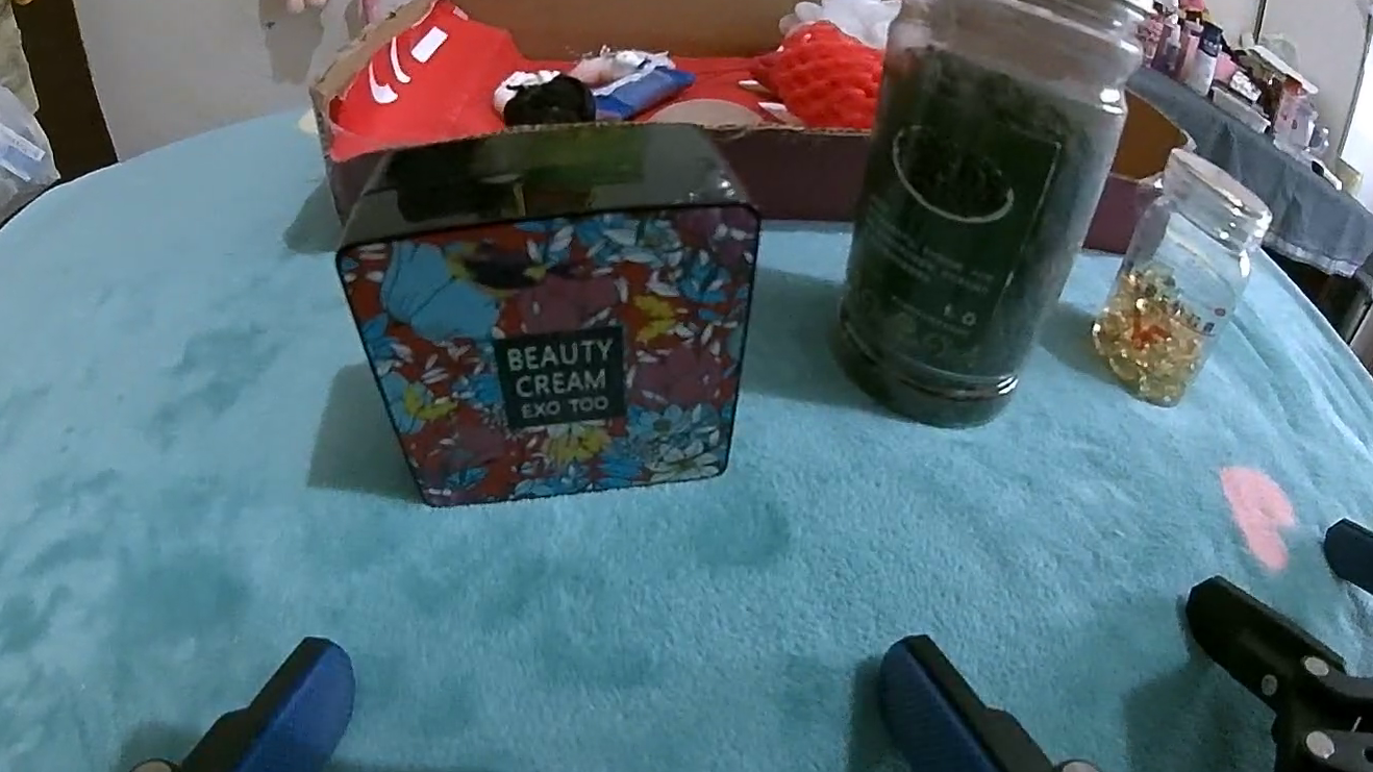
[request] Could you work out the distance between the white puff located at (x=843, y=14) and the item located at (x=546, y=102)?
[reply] 0.228 metres
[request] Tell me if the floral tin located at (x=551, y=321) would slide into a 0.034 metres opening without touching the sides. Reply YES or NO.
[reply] NO.
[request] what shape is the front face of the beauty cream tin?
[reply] roughly square, rounded corners
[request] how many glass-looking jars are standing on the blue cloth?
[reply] There are two jars on the blue cloth.
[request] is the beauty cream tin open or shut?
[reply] The beauty cream tin is shut.
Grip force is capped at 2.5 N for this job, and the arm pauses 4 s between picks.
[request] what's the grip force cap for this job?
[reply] 2.5 N
